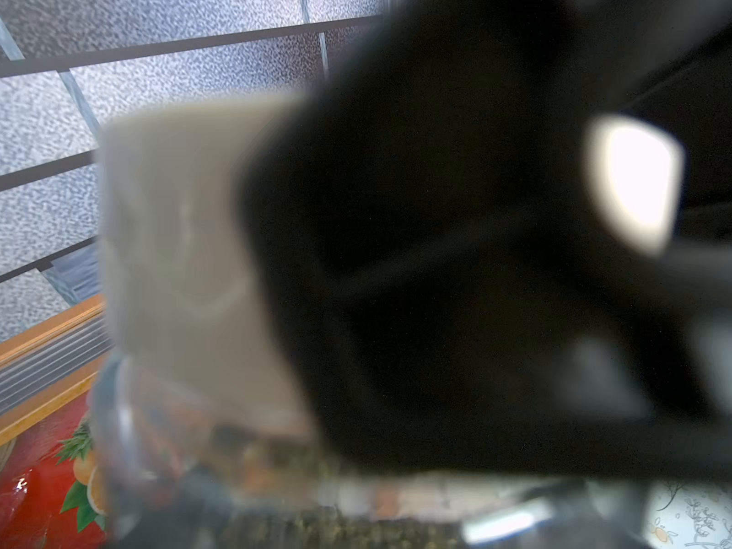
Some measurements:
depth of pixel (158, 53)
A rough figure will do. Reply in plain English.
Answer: 37 cm from the camera.
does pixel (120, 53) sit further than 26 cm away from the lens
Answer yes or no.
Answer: Yes
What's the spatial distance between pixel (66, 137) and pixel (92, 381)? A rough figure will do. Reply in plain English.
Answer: Approximately 27 cm.
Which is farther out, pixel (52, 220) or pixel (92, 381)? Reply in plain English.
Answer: That would be pixel (52, 220).
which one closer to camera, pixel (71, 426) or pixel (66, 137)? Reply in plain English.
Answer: The nearer one is pixel (71, 426).
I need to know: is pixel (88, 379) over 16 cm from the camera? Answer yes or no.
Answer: Yes
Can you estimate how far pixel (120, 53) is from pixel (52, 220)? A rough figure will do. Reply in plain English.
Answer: About 19 cm apart.
